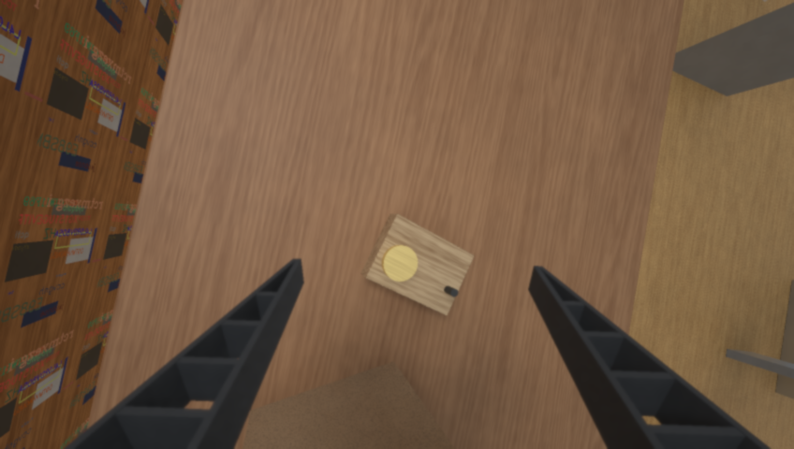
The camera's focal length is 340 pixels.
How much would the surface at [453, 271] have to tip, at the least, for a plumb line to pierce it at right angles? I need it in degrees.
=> 0 deg.
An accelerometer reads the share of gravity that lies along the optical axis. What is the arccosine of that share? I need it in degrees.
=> 17 deg.
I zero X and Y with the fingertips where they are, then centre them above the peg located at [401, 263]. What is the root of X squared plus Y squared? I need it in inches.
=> 2 inches.
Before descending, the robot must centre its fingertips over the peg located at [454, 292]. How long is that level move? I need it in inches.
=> 4 inches.
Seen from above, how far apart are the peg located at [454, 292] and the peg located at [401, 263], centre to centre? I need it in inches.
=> 2 inches.
